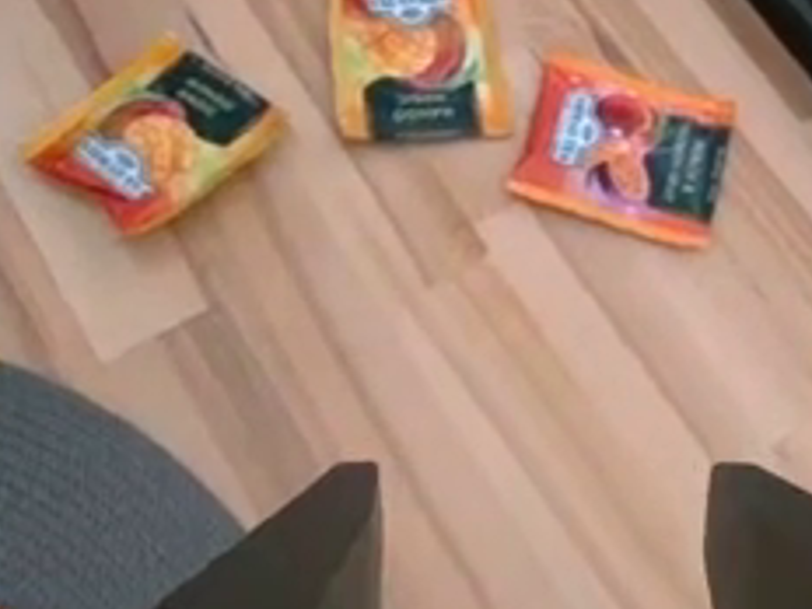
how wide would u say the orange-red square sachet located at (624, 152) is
73mm.
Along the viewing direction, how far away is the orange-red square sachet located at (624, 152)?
428mm.
